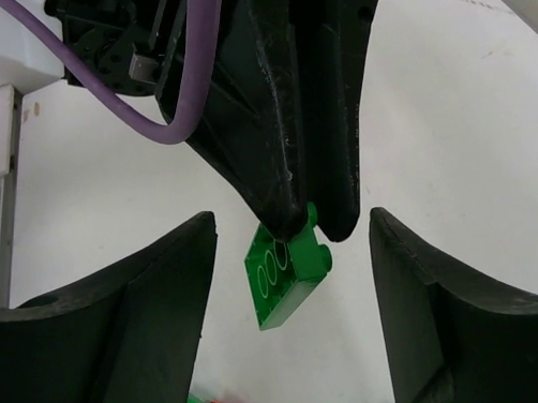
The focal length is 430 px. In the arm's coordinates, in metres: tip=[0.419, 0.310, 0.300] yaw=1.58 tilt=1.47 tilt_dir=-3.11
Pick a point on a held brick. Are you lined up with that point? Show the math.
Held brick: pixel (284, 279)
Going straight down, the gripper lands at: (292, 218)
Offset right in the image ≈ -0.003 m
Offset up in the image ≈ -0.020 m
Image right, in the arm's axes = (cos(yaw), sin(yaw)) = (cos(1.58), sin(1.58)) = (-0.009, 1.000)
Image up, in the arm's axes = (-sin(yaw), cos(yaw)) = (-1.000, -0.009)
Move = offset right * image right + offset up * image up = -0.003 * (-0.009, 1.000) + (-0.020) * (-1.000, -0.009) = (0.020, -0.003) m
New position = tip + move = (0.419, 0.310) + (0.020, -0.003) = (0.439, 0.307) m
Distance to move = sqrt(0.020^2 + (-0.003)^2) = 0.02022 m
Lined up (within 0.02 m)? 0.02022 >= 0.02, so no
